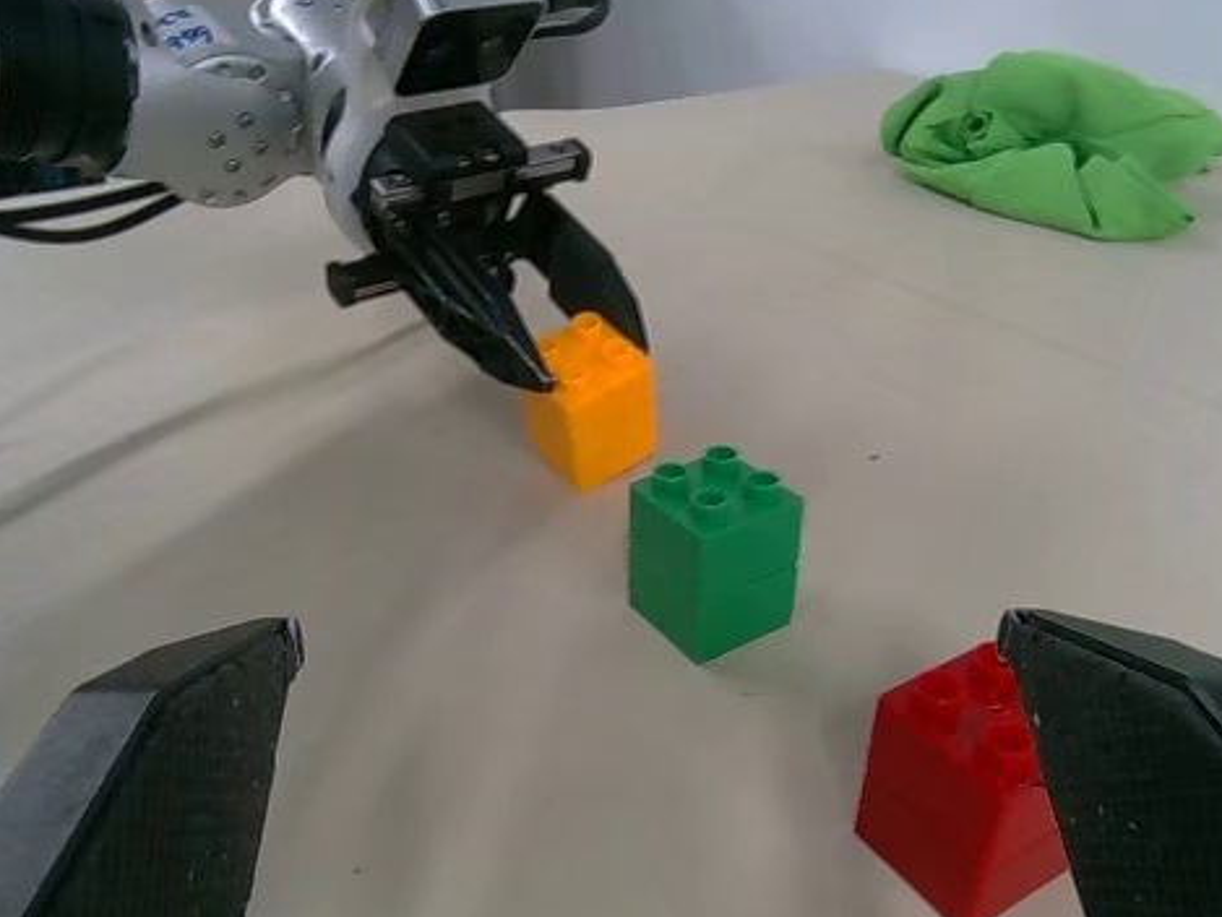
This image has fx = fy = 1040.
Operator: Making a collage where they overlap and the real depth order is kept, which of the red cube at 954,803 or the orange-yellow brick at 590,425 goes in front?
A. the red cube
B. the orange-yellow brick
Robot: A
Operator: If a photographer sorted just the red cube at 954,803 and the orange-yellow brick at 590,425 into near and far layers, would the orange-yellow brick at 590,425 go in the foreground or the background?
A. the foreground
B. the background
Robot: B
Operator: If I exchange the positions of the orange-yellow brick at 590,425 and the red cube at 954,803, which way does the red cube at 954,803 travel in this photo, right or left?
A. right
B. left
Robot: B
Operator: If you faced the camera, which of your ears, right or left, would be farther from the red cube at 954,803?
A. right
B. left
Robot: A
